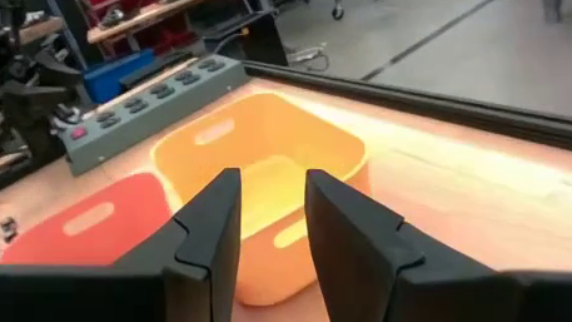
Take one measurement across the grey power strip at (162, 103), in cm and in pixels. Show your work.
Physical size ≈ 30.9 cm
Opposite edges: (67, 156), (238, 62)
Apparent size = √((238 − 67)² + (156 − 62)²) = 195 px
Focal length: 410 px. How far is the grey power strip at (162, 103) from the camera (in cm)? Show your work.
Depth = focal length × physical size / apparent size = 410 × 30.9 / 195 = 65.0 cm
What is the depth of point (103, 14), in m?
3.21
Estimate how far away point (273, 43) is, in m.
2.67
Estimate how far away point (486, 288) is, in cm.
4.0
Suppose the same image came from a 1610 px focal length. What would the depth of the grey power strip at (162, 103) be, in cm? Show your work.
Depth = focal length × physical size / apparent size = 1610 × 30.9 / 195 = 255.1 cm
